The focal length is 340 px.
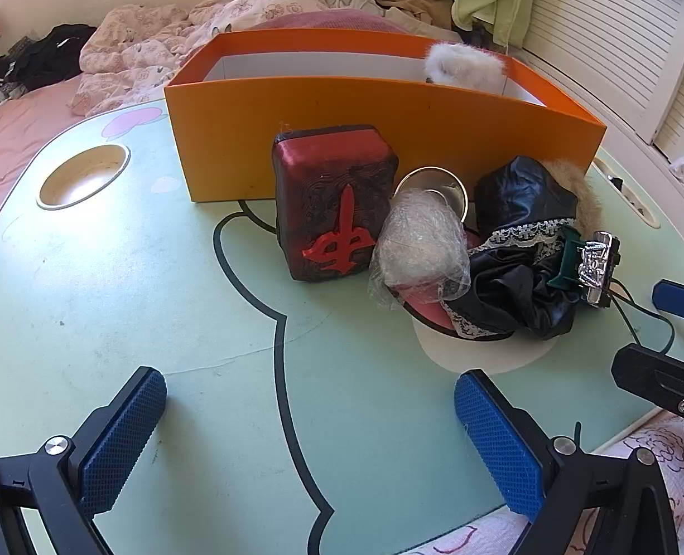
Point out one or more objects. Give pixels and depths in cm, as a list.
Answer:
- red mahjong block (336, 202): 11.0 cm

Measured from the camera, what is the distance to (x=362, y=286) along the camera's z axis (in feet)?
0.473

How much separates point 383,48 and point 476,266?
7.15 inches

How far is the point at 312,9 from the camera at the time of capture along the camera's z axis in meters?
0.447

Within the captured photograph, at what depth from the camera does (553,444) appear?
0.067 metres

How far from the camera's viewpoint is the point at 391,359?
0.125 meters

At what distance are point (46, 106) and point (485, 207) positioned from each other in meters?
1.052

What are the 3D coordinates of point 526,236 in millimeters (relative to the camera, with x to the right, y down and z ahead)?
(74, -16, 122)

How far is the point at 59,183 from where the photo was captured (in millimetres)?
184

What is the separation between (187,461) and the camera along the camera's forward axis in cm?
9.4

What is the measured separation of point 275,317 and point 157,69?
674mm

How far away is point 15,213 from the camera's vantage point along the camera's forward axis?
0.158 m

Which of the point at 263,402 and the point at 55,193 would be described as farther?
the point at 55,193

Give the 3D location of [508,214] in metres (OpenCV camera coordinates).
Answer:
(0.070, -0.026, 0.131)

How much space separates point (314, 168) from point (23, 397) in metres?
0.153

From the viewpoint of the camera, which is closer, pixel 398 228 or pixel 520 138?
pixel 398 228

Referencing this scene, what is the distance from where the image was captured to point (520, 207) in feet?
0.410
